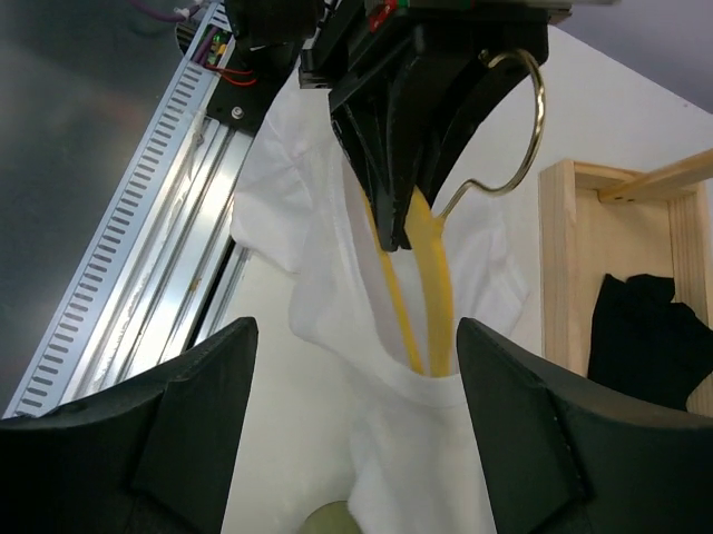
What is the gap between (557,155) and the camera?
2.029 feet

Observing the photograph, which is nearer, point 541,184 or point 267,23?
point 267,23

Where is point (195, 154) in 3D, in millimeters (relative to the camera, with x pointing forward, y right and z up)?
(494, -188, 134)

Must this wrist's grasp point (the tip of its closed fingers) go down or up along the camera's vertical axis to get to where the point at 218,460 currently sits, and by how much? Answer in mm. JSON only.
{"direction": "down", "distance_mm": 28}

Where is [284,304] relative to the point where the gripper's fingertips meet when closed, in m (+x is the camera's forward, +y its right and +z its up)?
(0.344, -0.084, -0.017)

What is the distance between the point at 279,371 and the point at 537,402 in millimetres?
426

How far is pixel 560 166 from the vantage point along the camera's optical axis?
1.840 ft

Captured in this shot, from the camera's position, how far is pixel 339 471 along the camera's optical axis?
0.483 m

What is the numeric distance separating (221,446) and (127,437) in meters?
0.048

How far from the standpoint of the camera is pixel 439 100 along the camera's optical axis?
0.168 metres

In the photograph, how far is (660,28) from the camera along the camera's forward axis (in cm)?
64.8

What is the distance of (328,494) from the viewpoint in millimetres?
475

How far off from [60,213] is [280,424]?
321 millimetres

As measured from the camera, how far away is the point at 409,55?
0.474ft

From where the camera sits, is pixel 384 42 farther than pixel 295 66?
No

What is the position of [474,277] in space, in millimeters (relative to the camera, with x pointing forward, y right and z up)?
(557, 144, -7)

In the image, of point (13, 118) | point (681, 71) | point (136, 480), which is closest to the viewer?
point (136, 480)

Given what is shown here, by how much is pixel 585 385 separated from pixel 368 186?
166 millimetres

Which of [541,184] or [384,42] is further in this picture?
[541,184]

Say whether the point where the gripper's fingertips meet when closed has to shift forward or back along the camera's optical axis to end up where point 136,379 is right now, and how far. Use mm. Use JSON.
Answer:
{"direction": "back", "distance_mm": 56}

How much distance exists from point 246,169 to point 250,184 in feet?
0.051

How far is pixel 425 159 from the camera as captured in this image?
200 mm

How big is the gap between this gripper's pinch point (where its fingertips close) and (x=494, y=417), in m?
0.056

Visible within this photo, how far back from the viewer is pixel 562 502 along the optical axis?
0.073 m

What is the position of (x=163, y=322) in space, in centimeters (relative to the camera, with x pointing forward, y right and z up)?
(46.1, -21.0, -5.3)

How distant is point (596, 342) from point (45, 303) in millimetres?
650

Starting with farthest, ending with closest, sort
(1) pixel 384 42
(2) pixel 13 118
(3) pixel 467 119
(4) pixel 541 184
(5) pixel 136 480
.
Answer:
(4) pixel 541 184, (2) pixel 13 118, (3) pixel 467 119, (1) pixel 384 42, (5) pixel 136 480
